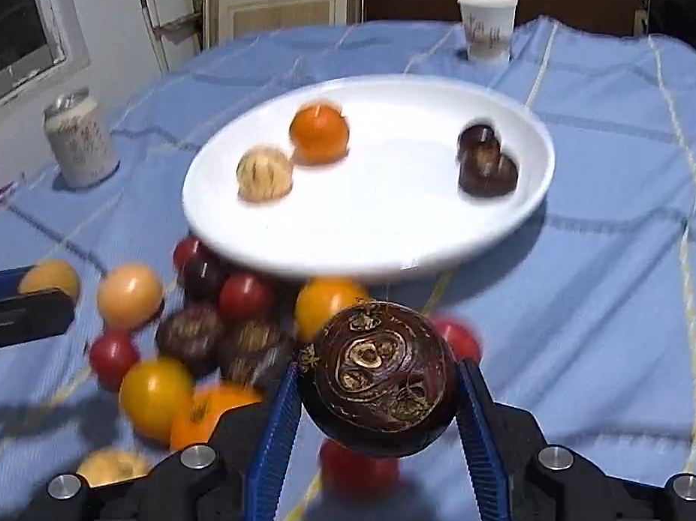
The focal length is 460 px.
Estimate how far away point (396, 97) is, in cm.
39.6
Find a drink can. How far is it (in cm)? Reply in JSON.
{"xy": [82, 147], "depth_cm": 37.1}
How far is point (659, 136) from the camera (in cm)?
36.4
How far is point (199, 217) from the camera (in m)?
0.269
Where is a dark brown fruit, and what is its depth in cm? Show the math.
Position in the image: (486, 178)
Edges: (459, 169), (518, 180)
Apparent span = sqrt((518 - 459)**2 + (180 - 169)**2) = 60 px
True span ~ 3.9 cm
Depth = focal length * true span / apparent span = 460 * 3.9 / 60 = 29.9 cm
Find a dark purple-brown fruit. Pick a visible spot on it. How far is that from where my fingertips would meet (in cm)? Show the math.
Where the fingertips would meet: at (383, 381), depth ~ 12.9 cm
Dark purple-brown fruit: at (378, 380), depth ~ 10.5 cm
Forward = object depth - fingertip depth = 10.5 - 12.9 = -2.4 cm
Right of the fingertips ~ -0.1 cm
Down from the fingertips ~ -0.7 cm
Distance = sqrt(forward**2 + right**2 + down**2) = sqrt((-2.4)**2 + (-0.1)**2 + (-0.7)**2) = 2.5 cm
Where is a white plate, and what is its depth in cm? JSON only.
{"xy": [386, 211], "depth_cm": 30.0}
